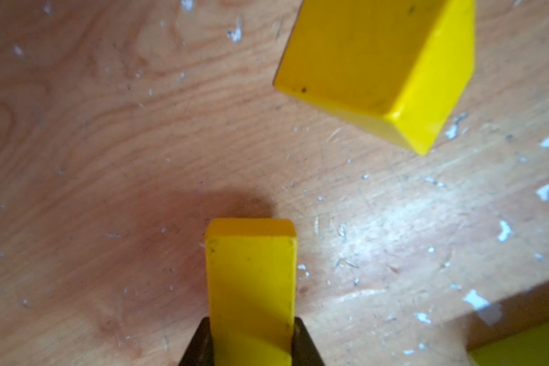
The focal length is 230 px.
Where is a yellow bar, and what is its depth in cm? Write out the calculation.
Location: (258, 316)
Edge pixels: (210, 314), (293, 314)
Apparent size = 293 - 210 = 83 px
Physical size ≈ 2.8 cm
Distance = focal length × physical size / apparent size = 230 × 2.8 / 83 = 7.8 cm
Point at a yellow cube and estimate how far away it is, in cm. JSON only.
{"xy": [379, 60], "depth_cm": 5.7}
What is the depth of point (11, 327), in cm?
11.7
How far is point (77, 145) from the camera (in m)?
0.090
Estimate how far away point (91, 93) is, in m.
0.085
